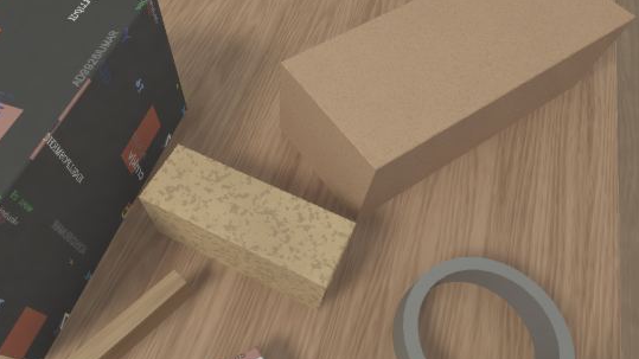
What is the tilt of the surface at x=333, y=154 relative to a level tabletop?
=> 90 degrees
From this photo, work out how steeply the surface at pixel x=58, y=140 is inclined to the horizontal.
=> 90 degrees
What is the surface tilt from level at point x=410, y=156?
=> 89 degrees
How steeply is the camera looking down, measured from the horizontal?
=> 59 degrees
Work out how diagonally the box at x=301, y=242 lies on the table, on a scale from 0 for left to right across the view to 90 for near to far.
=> 24 degrees
